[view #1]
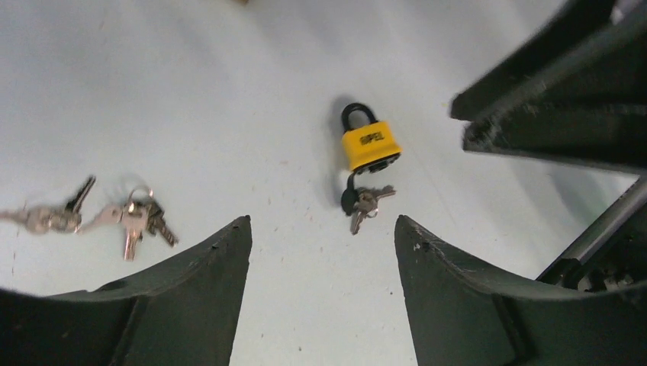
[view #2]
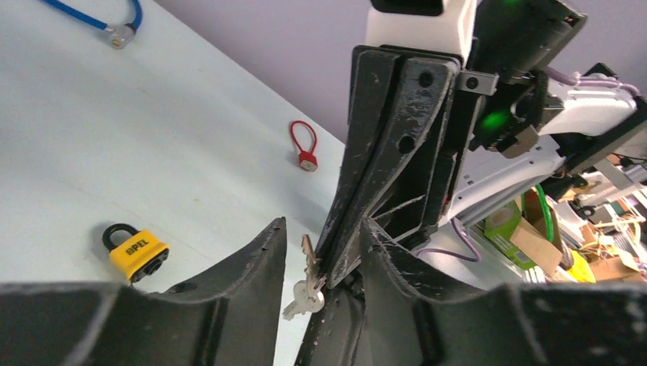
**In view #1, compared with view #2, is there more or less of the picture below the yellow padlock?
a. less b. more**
b. more

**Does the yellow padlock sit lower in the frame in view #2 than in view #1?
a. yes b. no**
a. yes

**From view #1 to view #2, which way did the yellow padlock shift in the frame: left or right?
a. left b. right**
a. left

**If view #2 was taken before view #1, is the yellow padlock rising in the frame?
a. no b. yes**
b. yes

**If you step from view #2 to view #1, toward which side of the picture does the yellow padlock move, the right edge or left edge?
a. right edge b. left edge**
a. right edge

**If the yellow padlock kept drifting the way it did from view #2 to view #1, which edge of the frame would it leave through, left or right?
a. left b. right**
b. right

